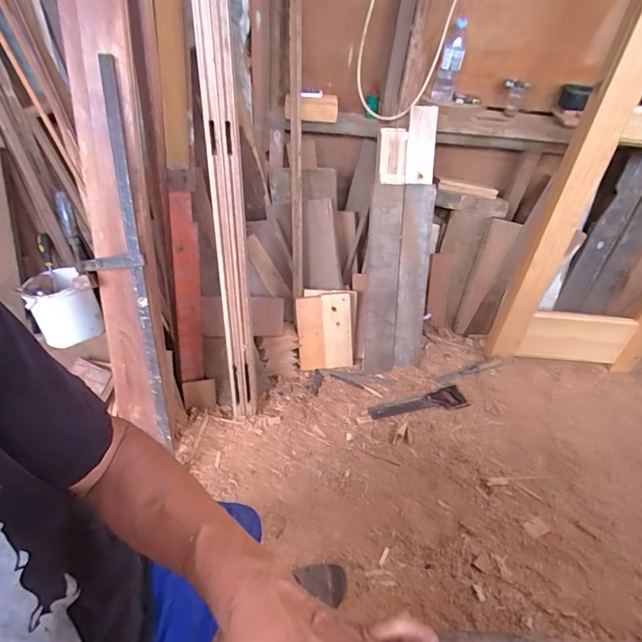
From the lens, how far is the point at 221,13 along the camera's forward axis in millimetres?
877

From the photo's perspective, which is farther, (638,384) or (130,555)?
(638,384)

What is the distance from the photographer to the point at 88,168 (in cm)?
92.7

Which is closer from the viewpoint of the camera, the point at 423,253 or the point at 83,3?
the point at 83,3

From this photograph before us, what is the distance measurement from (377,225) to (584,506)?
108.5 centimetres

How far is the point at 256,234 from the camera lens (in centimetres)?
155.8

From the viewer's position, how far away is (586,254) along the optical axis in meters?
1.608

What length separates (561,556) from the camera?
1140mm

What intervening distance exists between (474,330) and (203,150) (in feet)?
4.108

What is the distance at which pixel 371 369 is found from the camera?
1536mm

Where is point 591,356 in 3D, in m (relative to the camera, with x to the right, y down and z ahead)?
(1.047, 0.138, 1.572)

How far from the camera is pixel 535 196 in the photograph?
5.244 feet

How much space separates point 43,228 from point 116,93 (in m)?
0.641

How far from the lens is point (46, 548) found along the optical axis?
0.327 meters

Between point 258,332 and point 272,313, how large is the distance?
0.276 feet

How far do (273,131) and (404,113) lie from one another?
1.546ft

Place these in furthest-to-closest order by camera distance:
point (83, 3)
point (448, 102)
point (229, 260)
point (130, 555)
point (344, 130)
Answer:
point (344, 130) → point (448, 102) → point (229, 260) → point (83, 3) → point (130, 555)

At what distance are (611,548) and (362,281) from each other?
1.106m

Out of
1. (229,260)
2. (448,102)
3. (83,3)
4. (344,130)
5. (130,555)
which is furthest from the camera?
(344,130)

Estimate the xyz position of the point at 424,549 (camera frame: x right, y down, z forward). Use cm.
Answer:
(28.4, 62.4, 111.1)

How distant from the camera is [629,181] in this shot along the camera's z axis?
1.450 metres

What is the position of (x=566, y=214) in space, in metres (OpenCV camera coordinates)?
(0.738, -0.321, 1.225)

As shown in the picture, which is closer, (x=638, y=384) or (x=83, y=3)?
(x=83, y=3)
